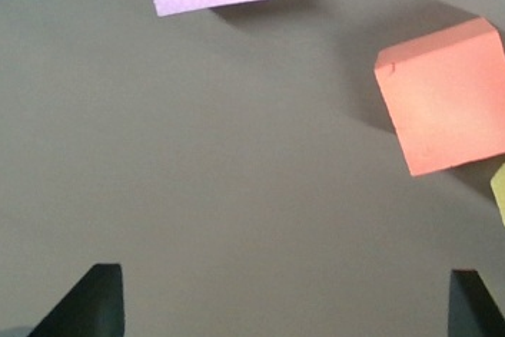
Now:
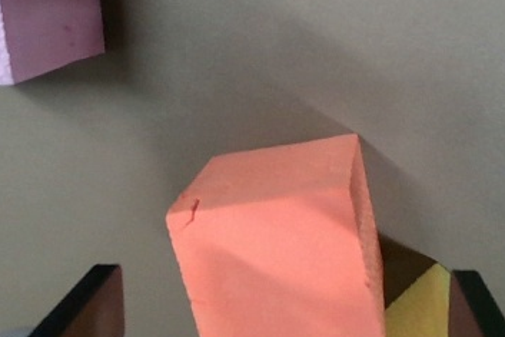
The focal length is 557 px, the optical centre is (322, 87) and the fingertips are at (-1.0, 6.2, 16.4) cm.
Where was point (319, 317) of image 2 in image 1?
[485, 126]
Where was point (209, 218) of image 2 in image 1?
[404, 67]
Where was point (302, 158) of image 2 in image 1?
[451, 33]
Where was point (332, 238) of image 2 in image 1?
[489, 69]
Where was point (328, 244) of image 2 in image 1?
[486, 73]
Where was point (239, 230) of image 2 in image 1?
[425, 74]
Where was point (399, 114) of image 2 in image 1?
out of view
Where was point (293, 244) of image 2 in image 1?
[463, 77]
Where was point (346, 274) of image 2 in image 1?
[501, 92]
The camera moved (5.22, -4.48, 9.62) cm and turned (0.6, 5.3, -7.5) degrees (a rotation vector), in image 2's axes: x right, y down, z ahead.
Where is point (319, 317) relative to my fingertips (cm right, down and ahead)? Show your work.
Match in image 1: (485, 126)
Lens distortion: small
Corrected for the turn = (485, 126) rotated by (-0.6, -5.3, 7.5) degrees = (424, 148)
Shift in y = 148 - 317 = -169 px
Pixels from centre = 148 - 87 = 61 px
Depth = (focal length * move down - pixels from centre * move ahead) / shift = (557 * (-4.48) - 61 * 9.62) / (-169) = (-2495.36 - 586.82) / (-169) = -3082.18 / (-169) = 18.2 cm
Right of the camera = (x - centre x) * depth / focal length = (319 - 322) * 18.2 / 557 = -0.1 cm
Down from the camera = (y - centre y) * depth / focal length = (317 - 87) * 18.2 / 557 = 7.5 cm
From the fingertips = (right, down, depth) - fingertips = (-0.1, 7.5, 18.2) - (-1.0, 6.2, 16.4) = (0.9, 1.3, 1.8) cm
Between the fingers? no
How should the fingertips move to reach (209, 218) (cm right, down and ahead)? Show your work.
Match in image 1: (404, 67)
Lens distortion: small
Corrected for the turn = (404, 67) rotated by (-0.6, -5.3, 7.5) degrees = (354, 80)
Shift in x = 354 - 209 = 145 px
Pixels from centre = 354 - 322 = 32 px
Depth = (focal length * move right - pixels from centre * move ahead) / shift = (557 * 5.22 - 32 * 9.62) / 145 = (2907.54 - 307.84) / 145 = 2599.7 / 145 = 17.9 cm
Right of the camera = (x - centre x) * depth / focal length = (209 - 322) * 17.9 / 557 = -3.6 cm
Down from the camera = (y - centre y) * depth / focal length = (218 - 87) * 17.9 / 557 = 4.2 cm
From the fingertips = (right, down, depth) - fingertips = (-3.6, 4.2, 17.9) - (-1.0, 6.2, 16.4) = (-2.6, -2.0, 1.5) cm
Between the fingers? no
